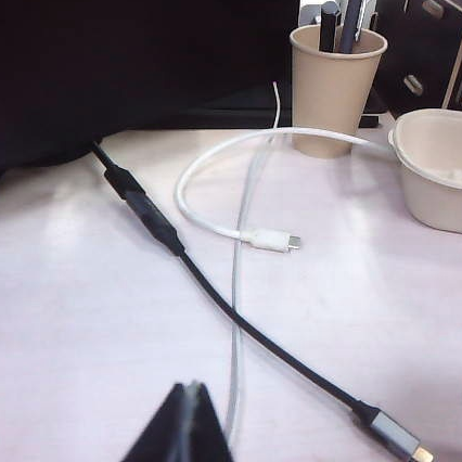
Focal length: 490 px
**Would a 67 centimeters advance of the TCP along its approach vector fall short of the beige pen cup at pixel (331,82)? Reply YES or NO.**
NO

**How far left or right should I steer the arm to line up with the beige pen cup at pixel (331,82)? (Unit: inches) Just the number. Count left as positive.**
-3

